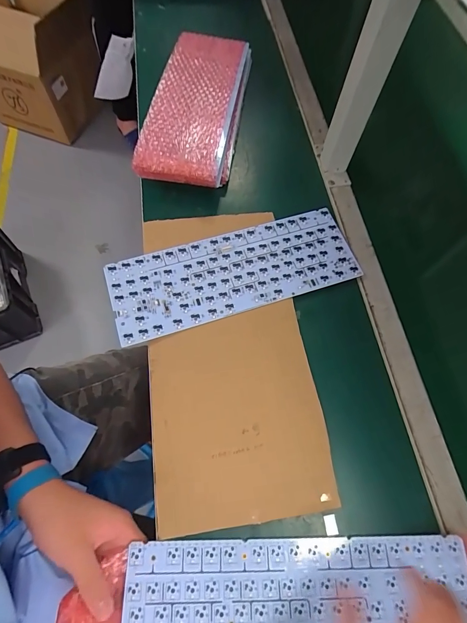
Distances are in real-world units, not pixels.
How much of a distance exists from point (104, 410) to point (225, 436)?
24.6 centimetres

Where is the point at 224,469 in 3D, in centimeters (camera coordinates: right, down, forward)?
(-1.0, 17.7, 37.2)

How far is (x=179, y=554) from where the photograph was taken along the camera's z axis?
0.34m

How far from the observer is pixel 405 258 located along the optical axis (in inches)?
28.61

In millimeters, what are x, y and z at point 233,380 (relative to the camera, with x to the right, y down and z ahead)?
(0, 85, 407)

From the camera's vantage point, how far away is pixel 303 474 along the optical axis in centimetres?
37.0

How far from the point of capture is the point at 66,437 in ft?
1.63

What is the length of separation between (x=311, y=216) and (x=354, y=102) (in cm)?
15.9

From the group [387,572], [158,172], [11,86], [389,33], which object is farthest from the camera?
[11,86]

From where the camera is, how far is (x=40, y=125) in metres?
1.43

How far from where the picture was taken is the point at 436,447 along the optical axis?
39.1cm

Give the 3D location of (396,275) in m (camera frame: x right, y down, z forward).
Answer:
(0.371, -0.082, 0.754)

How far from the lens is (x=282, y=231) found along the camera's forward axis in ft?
1.65

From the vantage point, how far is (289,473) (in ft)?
1.22

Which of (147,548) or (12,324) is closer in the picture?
(147,548)

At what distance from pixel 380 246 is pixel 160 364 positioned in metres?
0.54

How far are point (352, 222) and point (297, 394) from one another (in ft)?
0.97

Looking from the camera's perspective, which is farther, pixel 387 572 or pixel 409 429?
pixel 409 429

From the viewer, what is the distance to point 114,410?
53.6cm

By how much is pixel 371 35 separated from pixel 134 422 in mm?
642

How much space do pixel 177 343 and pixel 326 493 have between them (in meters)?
0.24

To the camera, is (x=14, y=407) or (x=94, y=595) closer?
(x=94, y=595)

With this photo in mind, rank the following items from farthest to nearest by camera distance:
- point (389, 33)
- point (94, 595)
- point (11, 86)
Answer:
1. point (11, 86)
2. point (389, 33)
3. point (94, 595)
